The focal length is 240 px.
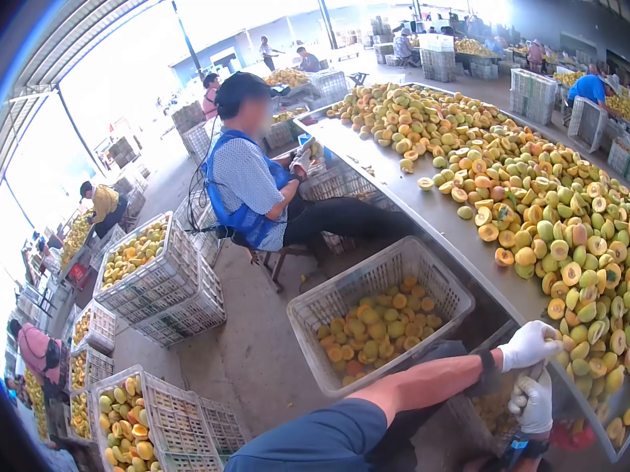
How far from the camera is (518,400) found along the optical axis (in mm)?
218

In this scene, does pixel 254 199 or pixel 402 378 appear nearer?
pixel 402 378

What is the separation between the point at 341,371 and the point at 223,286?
30.50 inches

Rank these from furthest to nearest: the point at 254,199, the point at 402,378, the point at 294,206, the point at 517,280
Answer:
the point at 294,206, the point at 254,199, the point at 517,280, the point at 402,378

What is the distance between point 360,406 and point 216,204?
31.55 inches

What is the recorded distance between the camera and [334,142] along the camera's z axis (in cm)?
110.0

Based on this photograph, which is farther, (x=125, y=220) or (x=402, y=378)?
(x=125, y=220)

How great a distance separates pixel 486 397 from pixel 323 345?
626 millimetres

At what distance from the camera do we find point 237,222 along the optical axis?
3.028 feet

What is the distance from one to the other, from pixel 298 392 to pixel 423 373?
0.688 meters

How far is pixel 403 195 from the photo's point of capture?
808 mm

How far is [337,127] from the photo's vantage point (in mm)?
1294

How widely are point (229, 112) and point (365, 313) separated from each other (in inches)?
34.68

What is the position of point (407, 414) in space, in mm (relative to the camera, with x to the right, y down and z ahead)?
(159, 329, 328)

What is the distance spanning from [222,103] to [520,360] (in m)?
1.053

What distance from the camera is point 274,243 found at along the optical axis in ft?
3.126

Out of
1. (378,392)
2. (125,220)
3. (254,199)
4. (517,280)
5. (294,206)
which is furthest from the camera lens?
(125,220)

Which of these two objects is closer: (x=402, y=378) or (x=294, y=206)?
(x=402, y=378)

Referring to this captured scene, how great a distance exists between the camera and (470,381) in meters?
0.276

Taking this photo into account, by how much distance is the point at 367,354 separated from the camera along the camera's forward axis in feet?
2.552

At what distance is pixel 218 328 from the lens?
106.8 cm

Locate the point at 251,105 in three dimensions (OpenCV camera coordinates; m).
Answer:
(-0.250, -0.488, 0.796)

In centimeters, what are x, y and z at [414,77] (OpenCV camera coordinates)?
(125.8, -217.6, 254.1)
